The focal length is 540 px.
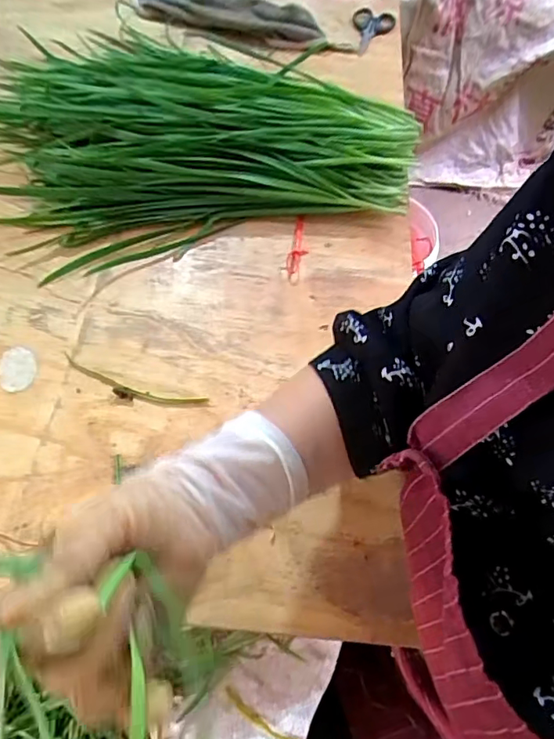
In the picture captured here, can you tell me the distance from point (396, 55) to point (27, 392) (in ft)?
2.40

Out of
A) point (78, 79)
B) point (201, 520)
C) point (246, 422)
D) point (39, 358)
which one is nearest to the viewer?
point (201, 520)

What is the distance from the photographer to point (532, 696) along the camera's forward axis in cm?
23.8

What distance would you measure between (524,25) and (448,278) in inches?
53.55

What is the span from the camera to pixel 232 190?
22.58 inches

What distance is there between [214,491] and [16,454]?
23.3 centimetres

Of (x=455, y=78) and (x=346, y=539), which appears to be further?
(x=455, y=78)

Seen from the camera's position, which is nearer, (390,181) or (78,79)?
(390,181)

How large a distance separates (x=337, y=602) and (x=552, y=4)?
149.3 centimetres

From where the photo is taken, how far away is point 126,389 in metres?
0.46

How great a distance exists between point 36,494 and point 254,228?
1.112 feet

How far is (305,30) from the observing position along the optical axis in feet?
2.63

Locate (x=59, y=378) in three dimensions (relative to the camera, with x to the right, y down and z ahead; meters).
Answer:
(-0.190, 0.007, 0.474)

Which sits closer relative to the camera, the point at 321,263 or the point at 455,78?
the point at 321,263

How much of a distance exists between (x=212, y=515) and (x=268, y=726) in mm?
203

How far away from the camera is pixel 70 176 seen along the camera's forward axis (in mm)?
578

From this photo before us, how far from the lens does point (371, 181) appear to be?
0.58 m

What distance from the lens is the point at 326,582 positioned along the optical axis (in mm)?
386

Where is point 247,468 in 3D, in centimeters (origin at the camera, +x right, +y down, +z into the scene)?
(-1.6, 5.4, 29.4)

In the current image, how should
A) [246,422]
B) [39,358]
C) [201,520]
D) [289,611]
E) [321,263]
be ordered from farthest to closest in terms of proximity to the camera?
1. [321,263]
2. [39,358]
3. [289,611]
4. [246,422]
5. [201,520]

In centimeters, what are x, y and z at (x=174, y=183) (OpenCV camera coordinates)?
(-10.8, -19.6, 57.0)

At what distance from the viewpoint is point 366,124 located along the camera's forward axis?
0.59 m

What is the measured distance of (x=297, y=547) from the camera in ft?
1.31
